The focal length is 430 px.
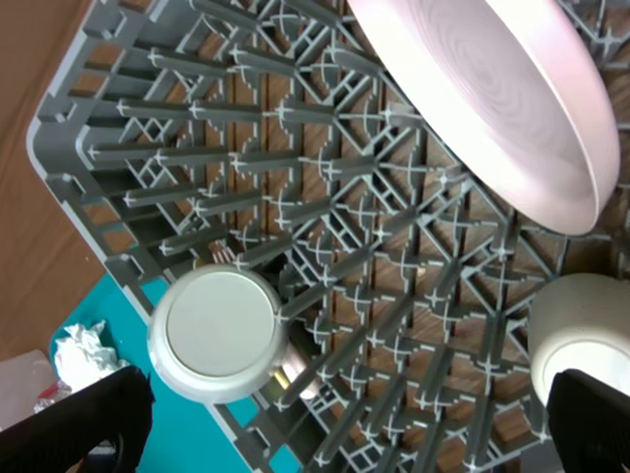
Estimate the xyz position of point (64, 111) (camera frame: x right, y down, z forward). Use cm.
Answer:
(-22.2, -11.2, 39.6)

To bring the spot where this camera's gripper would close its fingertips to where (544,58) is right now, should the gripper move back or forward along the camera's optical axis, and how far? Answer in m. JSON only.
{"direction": "forward", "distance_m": 0.025}

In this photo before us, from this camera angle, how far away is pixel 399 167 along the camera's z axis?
1.080ft

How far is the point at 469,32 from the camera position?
0.852 ft

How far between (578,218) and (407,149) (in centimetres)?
16.6

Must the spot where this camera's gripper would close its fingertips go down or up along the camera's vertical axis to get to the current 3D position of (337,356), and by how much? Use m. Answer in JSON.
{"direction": "down", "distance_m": 0.059}

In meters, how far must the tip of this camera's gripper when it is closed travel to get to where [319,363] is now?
0.308

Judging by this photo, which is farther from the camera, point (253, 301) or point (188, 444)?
point (188, 444)

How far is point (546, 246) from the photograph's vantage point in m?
0.301

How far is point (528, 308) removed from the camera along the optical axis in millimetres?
313

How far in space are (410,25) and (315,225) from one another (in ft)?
0.612

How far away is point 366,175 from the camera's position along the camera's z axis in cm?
34.3

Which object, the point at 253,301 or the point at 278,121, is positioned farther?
the point at 278,121

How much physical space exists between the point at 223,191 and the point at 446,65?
23.3 centimetres

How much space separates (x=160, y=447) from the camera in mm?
563

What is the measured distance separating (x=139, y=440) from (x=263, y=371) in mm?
253

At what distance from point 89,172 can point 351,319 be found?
29.1cm

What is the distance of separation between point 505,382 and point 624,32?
0.265m

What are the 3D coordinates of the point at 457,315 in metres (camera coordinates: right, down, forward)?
(0.112, 0.062, 0.326)

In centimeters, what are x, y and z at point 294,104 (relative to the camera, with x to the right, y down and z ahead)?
(-1.3, -9.1, 29.5)

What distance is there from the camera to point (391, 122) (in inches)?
12.95

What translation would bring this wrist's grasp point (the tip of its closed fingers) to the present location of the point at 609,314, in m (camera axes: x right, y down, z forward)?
(0.151, 0.008, 0.121)

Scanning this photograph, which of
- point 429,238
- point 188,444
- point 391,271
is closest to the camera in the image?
point 429,238

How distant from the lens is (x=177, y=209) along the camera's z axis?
46.5 cm

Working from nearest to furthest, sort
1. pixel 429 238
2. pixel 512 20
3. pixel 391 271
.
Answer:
pixel 512 20
pixel 429 238
pixel 391 271

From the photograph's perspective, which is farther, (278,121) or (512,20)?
(278,121)

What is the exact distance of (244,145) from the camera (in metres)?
0.376
